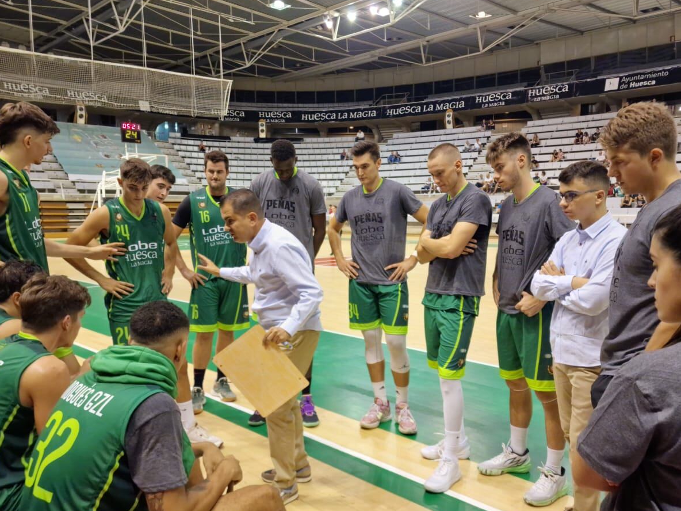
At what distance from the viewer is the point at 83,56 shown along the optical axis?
82.6 feet

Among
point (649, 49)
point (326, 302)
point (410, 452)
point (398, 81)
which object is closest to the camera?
point (410, 452)

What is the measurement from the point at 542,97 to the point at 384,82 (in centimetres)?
954

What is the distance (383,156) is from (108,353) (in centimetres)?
2760

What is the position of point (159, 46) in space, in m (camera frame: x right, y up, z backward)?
(-7.48, 8.63, -23.97)

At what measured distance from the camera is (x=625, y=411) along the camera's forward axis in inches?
41.0

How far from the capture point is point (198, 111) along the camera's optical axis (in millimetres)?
15310

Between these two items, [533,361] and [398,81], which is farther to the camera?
[398,81]

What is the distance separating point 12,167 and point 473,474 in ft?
9.69

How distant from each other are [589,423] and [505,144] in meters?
2.17

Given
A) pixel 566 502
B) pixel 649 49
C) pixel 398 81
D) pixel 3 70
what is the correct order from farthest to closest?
pixel 398 81 > pixel 649 49 > pixel 3 70 > pixel 566 502

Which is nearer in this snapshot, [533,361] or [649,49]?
[533,361]

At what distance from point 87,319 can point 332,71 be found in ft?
83.4

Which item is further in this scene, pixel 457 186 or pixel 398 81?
pixel 398 81

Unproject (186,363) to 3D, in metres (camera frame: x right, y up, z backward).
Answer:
(-0.75, -0.53, -2.77)

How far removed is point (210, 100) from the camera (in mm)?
15447

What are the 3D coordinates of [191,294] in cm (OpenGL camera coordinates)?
(-115, -30, -443)

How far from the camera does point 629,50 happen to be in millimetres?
22502

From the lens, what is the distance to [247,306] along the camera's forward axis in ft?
14.5

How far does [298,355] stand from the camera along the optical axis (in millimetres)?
3122

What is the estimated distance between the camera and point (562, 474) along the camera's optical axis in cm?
291

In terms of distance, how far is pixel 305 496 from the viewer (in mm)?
3039

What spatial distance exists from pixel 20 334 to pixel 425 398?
3.09 meters
